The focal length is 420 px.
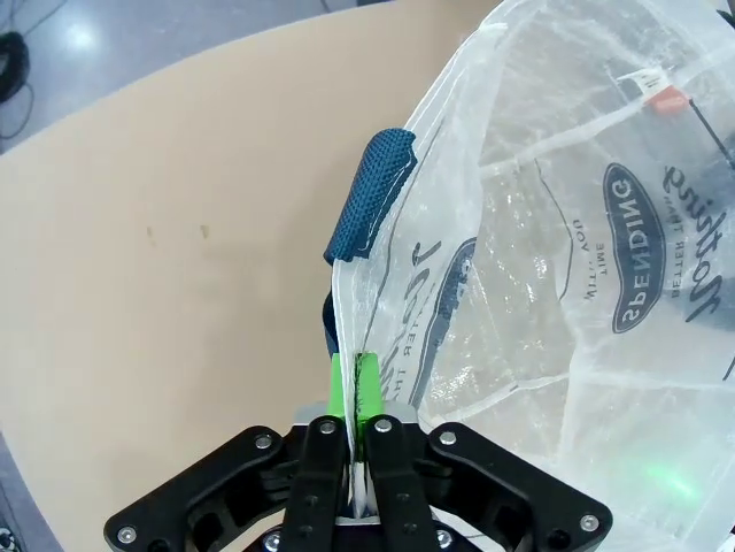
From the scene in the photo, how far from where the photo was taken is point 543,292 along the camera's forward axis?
343 millimetres

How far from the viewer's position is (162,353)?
0.379 m

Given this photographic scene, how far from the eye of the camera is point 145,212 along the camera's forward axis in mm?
374

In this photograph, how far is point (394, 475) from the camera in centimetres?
8.9

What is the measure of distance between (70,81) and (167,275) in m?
1.419

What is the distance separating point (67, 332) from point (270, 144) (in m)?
0.301

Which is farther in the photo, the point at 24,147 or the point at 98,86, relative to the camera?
the point at 98,86

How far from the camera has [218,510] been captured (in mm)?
86

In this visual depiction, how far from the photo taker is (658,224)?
0.248 metres

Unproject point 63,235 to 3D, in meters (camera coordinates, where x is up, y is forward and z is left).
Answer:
(0.051, 0.366, 0.330)

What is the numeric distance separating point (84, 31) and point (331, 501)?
72.43 inches

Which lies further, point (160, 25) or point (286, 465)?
point (160, 25)

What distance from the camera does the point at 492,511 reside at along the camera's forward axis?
88 mm

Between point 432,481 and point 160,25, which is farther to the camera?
point 160,25

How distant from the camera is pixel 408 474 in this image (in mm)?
89

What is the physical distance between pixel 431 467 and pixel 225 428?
34.3 cm

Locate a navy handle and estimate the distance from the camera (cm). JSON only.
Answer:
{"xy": [369, 196], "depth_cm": 12.9}

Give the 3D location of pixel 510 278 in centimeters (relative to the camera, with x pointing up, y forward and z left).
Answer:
(0.3, 35.3, -12.6)
